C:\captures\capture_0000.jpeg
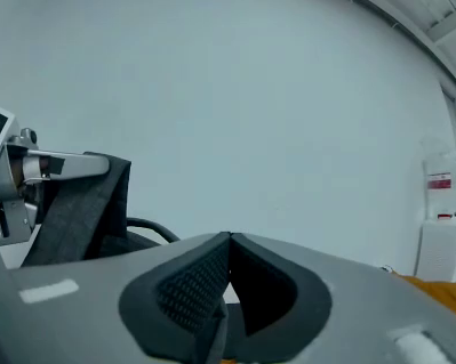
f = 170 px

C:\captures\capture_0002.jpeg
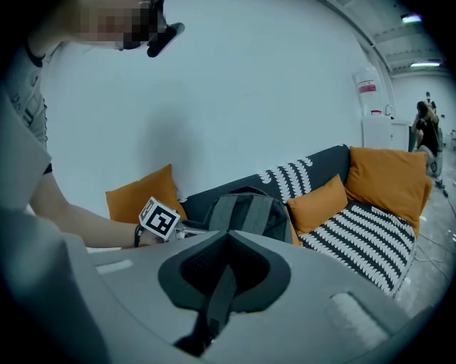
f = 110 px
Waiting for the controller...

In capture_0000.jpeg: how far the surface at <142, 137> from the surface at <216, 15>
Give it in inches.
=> They're about 27.7 inches apart.
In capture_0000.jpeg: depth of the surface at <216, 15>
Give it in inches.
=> Around 24.1 inches.
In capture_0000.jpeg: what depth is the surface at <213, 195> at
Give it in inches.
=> Roughly 23.2 inches from the viewpoint.
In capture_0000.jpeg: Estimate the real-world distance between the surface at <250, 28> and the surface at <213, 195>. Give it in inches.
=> approx 31.5 inches
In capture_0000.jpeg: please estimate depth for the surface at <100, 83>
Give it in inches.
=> I'd say 21.1 inches.
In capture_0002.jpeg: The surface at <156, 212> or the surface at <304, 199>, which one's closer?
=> The surface at <156, 212> is nearer the lens.
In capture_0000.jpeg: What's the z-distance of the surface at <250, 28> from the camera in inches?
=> About 25.0 inches from the camera.
